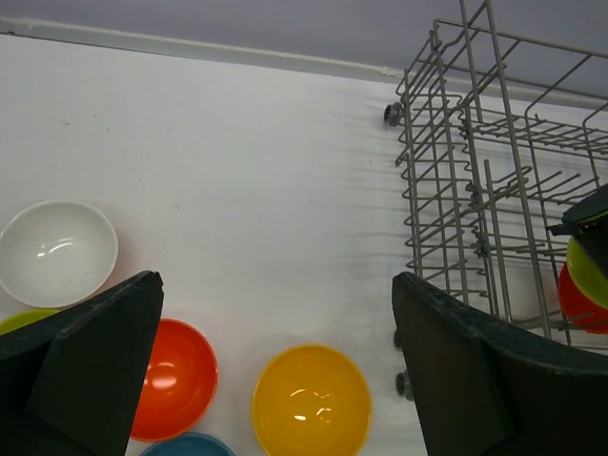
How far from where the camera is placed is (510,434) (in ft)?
0.233

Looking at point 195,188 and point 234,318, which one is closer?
point 234,318

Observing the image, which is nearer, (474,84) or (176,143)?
(474,84)

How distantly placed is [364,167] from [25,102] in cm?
45.7

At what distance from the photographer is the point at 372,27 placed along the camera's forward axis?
60.1 cm

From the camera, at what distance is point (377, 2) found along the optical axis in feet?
1.844

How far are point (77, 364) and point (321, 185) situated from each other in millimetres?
491

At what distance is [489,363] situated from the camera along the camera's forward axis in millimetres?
79

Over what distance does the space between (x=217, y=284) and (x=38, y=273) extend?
0.625 ft

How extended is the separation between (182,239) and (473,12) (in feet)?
1.637

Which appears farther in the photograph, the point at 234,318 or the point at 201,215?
the point at 201,215

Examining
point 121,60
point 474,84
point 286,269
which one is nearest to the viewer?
point 474,84

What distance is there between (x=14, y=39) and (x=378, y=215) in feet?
1.805

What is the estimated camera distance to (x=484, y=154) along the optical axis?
0.637 meters

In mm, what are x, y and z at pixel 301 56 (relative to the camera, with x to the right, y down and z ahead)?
(-4, -265, 637)

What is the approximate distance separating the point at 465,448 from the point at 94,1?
660 mm

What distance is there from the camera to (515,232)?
1.985 feet

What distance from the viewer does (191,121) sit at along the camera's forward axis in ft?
1.840

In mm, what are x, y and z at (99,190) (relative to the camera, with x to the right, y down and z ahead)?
(-251, -46, 497)

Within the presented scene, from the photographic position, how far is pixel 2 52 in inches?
21.16

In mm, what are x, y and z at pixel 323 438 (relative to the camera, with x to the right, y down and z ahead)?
(20, 221, 428)

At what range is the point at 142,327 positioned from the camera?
0.129m

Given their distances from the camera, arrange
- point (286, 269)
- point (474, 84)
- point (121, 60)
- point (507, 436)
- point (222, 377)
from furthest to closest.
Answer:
point (121, 60), point (286, 269), point (222, 377), point (474, 84), point (507, 436)
